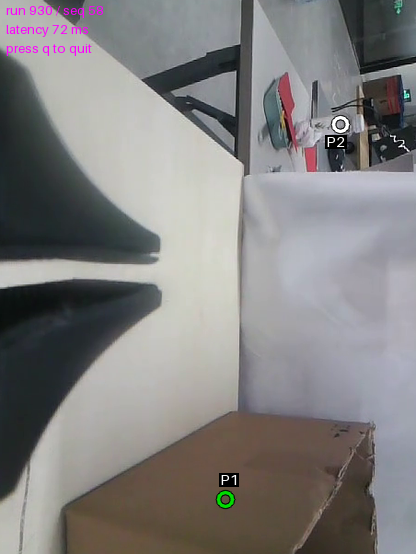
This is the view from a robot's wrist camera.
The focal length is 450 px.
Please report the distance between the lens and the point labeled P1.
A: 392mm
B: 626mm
A
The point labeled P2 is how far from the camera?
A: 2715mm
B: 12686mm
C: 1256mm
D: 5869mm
C
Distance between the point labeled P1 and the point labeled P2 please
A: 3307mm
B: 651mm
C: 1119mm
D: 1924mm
C
